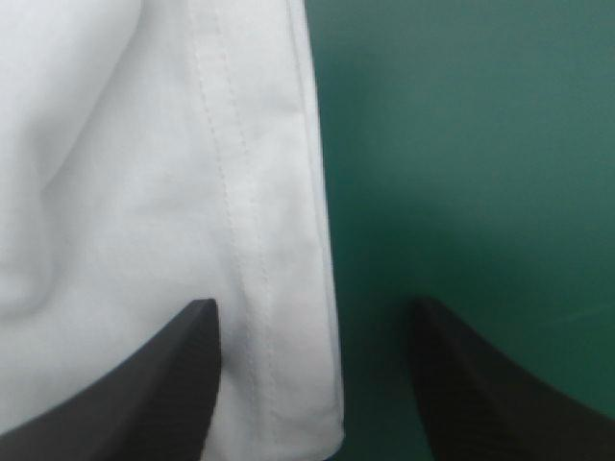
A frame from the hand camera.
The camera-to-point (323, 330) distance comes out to 11.6 cm.
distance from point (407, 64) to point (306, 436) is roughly 9.6 cm
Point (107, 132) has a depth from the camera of 10.6 cm.
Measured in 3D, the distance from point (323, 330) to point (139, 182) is 5.6 cm.
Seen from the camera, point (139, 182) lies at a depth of 10.7 cm.
